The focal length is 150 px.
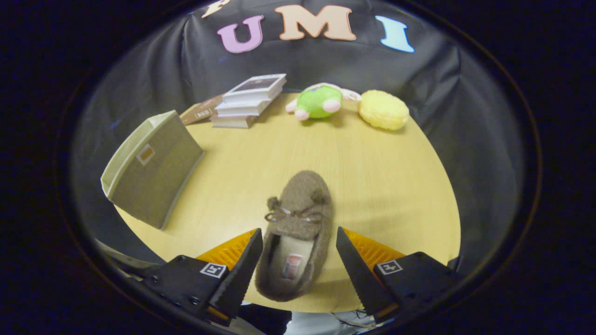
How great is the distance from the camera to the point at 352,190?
11.13 inches

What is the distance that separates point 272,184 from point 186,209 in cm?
21.7

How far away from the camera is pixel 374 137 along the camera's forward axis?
0.385 metres

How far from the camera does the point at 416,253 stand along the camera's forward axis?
0.226 feet

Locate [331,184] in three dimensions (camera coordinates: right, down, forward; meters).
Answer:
(0.059, 0.025, 0.294)

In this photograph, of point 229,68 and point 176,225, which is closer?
point 176,225

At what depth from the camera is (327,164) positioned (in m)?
0.329

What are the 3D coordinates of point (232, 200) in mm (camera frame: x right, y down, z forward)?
(-139, 61, 279)

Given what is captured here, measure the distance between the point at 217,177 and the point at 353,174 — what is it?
30.7 cm

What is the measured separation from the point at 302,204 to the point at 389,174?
22.5cm

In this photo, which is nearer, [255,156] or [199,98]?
[255,156]

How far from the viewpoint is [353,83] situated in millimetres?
612

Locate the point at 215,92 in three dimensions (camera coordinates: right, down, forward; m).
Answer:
(-0.581, -0.628, 0.775)

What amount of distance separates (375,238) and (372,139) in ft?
0.962

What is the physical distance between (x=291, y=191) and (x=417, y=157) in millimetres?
367

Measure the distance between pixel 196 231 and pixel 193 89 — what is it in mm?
1115

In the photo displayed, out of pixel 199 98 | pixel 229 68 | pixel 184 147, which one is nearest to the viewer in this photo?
pixel 184 147

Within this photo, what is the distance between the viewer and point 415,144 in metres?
0.367

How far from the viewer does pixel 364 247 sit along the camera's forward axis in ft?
0.338

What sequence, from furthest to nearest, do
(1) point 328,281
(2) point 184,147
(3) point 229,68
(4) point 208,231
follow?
(3) point 229,68 > (2) point 184,147 > (4) point 208,231 > (1) point 328,281

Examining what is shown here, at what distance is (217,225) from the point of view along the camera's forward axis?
244mm

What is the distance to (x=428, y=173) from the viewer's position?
0.975 ft
